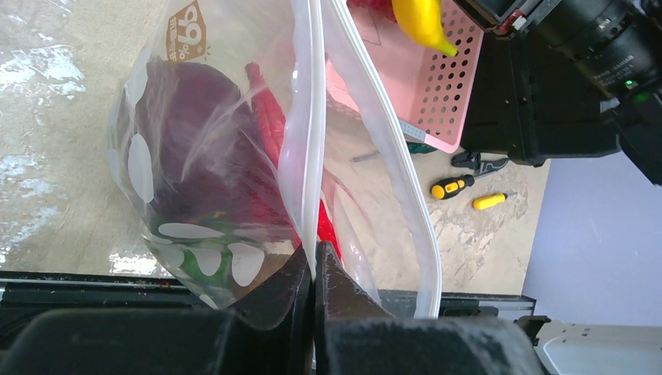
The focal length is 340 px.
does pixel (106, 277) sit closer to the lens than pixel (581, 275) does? yes
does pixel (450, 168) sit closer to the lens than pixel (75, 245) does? no
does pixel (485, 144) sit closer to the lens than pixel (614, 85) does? no
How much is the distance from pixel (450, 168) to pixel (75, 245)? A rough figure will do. about 488 mm
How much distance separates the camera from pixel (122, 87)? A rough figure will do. about 263 mm
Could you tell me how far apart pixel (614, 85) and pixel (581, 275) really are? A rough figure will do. about 611 mm
